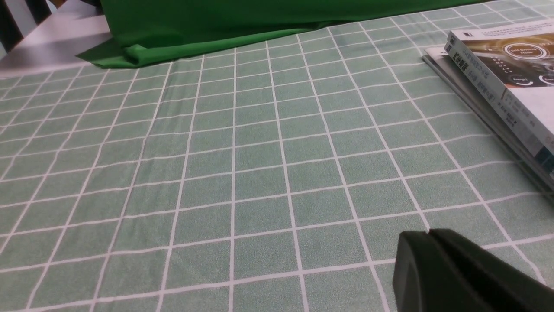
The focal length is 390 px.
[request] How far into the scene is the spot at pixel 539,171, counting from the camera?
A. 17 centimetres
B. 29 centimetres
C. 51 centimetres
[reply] B.
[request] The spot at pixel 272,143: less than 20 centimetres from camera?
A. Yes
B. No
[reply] B.
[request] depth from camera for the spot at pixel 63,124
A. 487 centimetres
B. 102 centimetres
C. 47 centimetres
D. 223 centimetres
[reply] C.
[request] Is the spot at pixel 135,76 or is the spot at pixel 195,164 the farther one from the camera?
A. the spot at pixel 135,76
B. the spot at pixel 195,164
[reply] A.
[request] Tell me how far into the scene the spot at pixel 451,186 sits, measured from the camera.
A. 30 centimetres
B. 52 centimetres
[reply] A.
